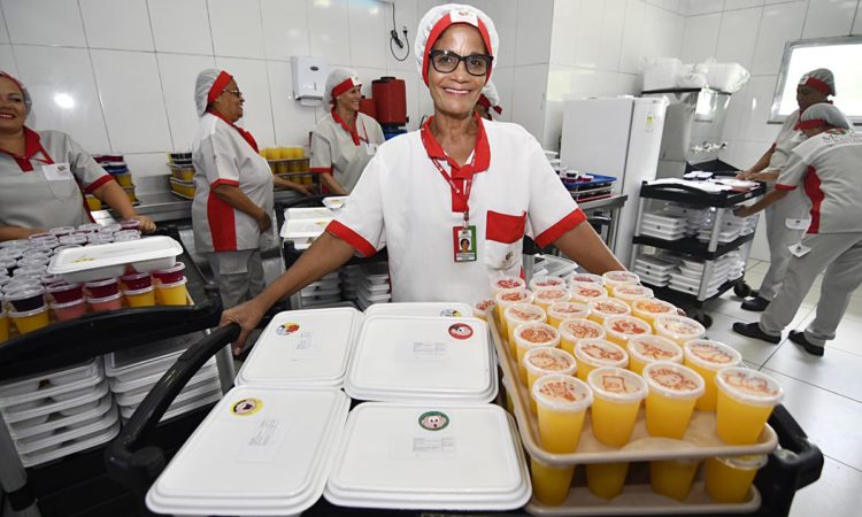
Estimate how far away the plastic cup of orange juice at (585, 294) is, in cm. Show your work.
Opposite edges: (567, 289), (607, 293)
Physical size: about 10.9 cm
Apparent size = sqrt((607 - 567)^2 + (293 - 289)^2) = 40 px
Focal length: about 410 px
Distance from the camera = focal length * physical size / apparent size = 410 * 10.9 / 40 = 111.7 cm
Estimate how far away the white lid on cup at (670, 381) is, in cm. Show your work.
Opposite edges: (643, 374), (704, 386)
Physical size: about 11.3 cm
Apparent size = sqrt((704 - 643)^2 + (386 - 374)^2) = 62 px
Distance from the camera = focal length * physical size / apparent size = 410 * 11.3 / 62 = 74.7 cm
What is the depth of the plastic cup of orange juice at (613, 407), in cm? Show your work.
Opposite edges: (617, 367), (617, 448)
Physical size: about 13.6 cm
Apparent size = 448 - 367 = 81 px
Distance from the camera = focal length * physical size / apparent size = 410 * 13.6 / 81 = 68.8 cm
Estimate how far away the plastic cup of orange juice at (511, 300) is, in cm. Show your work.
Opposite edges: (530, 291), (502, 332)
Physical size: about 13.4 cm
Apparent size = sqrt((530 - 502)^2 + (332 - 291)^2) = 50 px
Distance from the camera = focal length * physical size / apparent size = 410 * 13.4 / 50 = 109.9 cm
